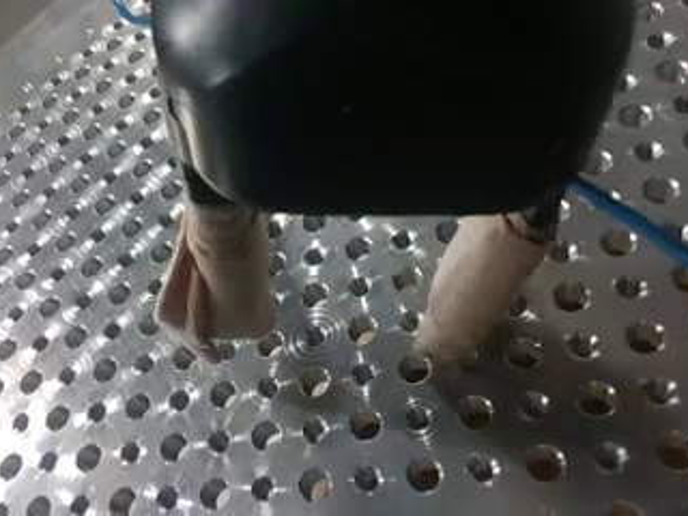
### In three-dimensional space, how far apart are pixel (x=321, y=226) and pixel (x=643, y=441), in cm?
My estimate is 11.0 centimeters.

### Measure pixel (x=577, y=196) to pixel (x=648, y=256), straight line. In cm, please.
~2.6 centimeters

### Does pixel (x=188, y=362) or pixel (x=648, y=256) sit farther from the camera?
It's pixel (x=188, y=362).

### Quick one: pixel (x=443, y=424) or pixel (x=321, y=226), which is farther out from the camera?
Pixel (x=321, y=226), I'd say.

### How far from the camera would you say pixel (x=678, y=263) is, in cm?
About 16.9 centimeters from the camera.

